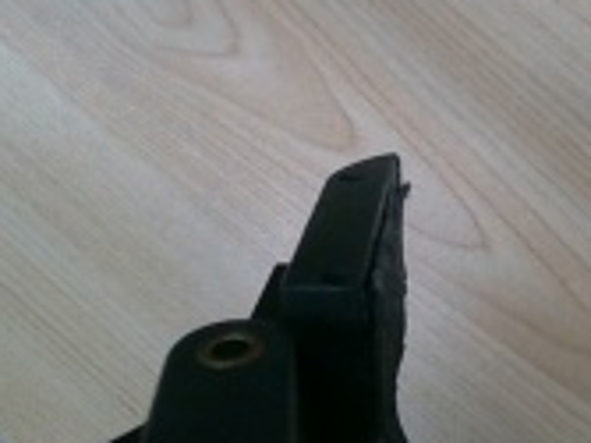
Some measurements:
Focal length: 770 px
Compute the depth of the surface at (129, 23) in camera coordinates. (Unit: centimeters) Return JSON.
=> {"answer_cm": 19.7}
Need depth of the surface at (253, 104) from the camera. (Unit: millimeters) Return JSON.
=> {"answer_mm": 190}
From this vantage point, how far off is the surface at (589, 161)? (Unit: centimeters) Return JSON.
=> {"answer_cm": 16.7}
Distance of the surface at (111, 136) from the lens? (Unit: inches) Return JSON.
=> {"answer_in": 7.9}
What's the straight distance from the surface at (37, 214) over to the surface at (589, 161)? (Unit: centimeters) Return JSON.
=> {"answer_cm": 13.7}
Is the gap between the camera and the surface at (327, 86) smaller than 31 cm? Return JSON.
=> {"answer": true}
